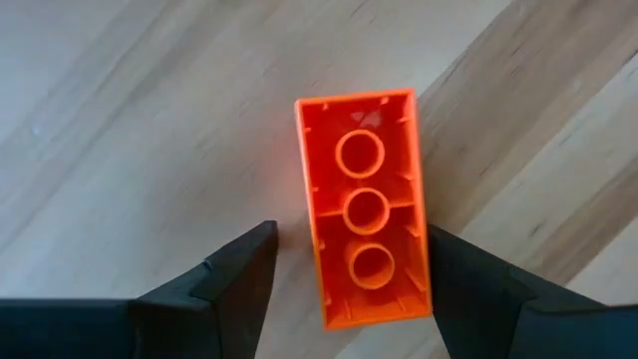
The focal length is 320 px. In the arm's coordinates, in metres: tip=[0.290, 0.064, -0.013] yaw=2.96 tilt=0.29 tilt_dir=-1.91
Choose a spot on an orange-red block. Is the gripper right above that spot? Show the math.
Orange-red block: pixel (368, 207)
Going straight down, the gripper lands at: (351, 238)
Offset right in the image ≈ 0.003 m
Offset up in the image ≈ 0.013 m
Image right, in the arm's axes = (cos(yaw), sin(yaw)) = (cos(2.96), sin(2.96)) = (-0.984, 0.181)
Image up, in the arm's axes = (-sin(yaw), cos(yaw)) = (-0.181, -0.984)
Move = offset right × image right + offset up × image up = 0.003 × (-0.984, 0.181) + 0.013 × (-0.181, -0.984) = (-0.005, -0.012) m
Target = tip + move = (0.290, 0.064) + (-0.005, -0.012) = (0.285, 0.052) m
Distance to move = √((-0.005)² + (-0.012)²) = 0.013 m
Lined up (within 0.02 m)? 0.013 < 0.02, so yes
